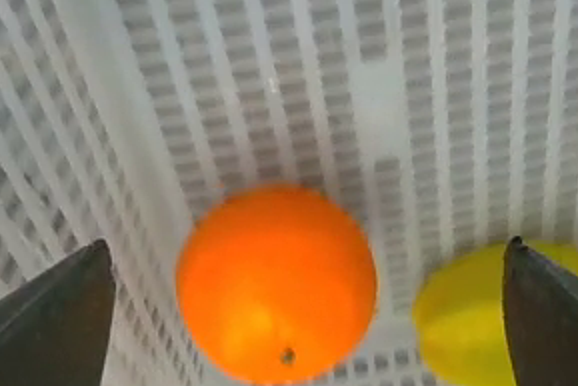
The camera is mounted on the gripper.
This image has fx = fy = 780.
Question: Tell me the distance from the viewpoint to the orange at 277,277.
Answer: 10.9in

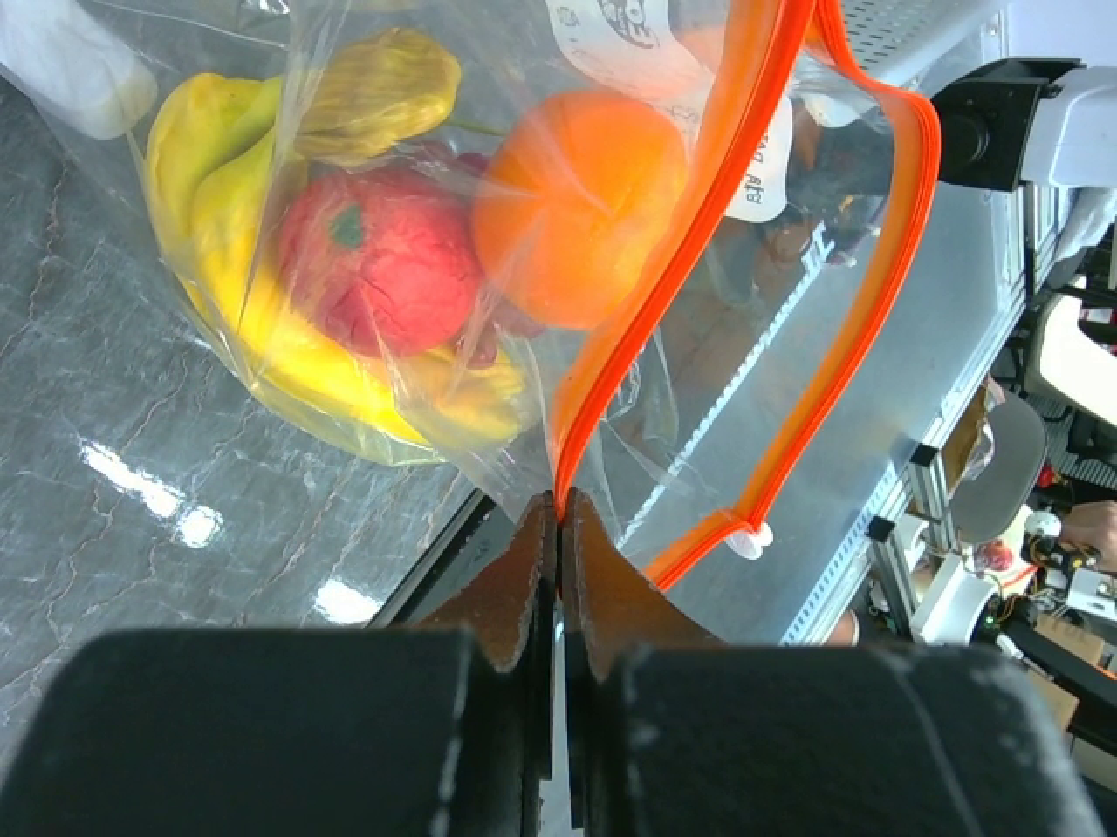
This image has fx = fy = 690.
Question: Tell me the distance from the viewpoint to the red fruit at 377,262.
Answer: 8.3in

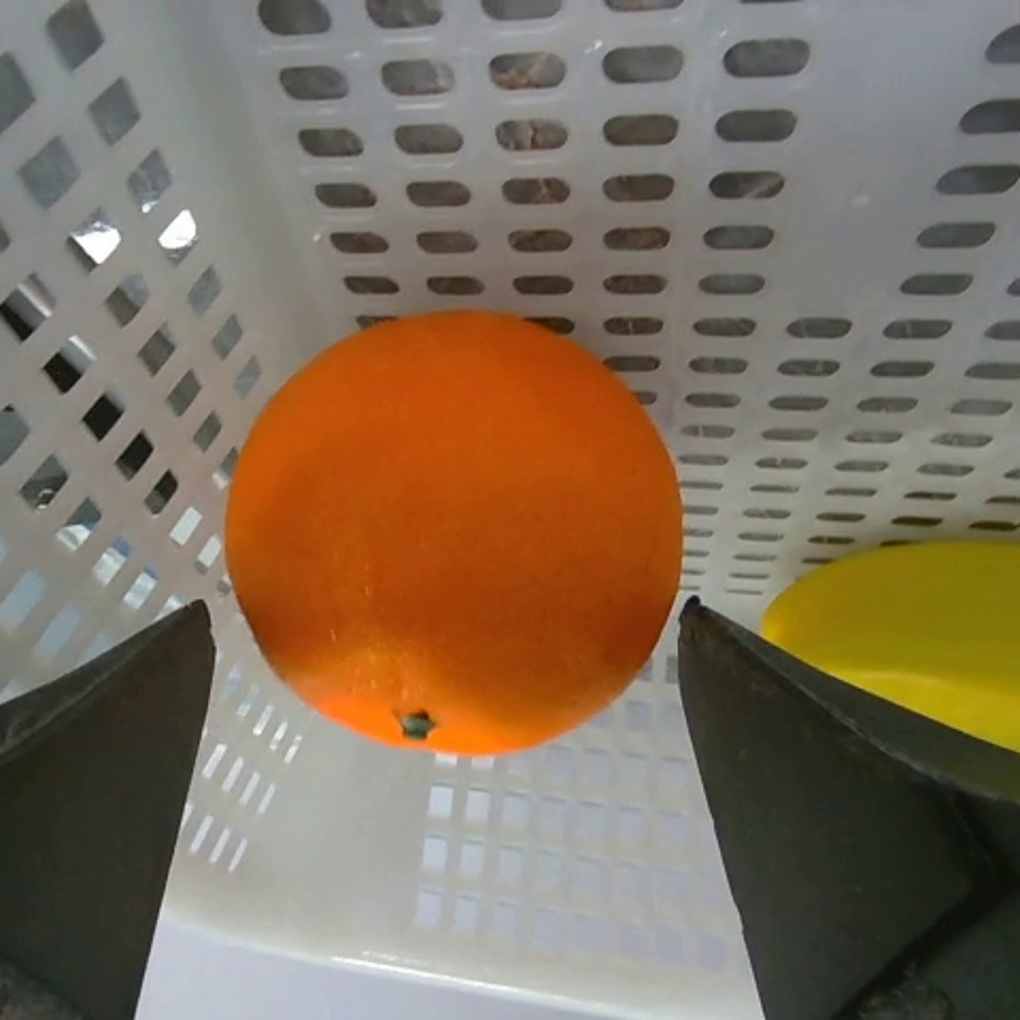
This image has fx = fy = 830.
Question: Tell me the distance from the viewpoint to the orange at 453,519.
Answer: 5.0in

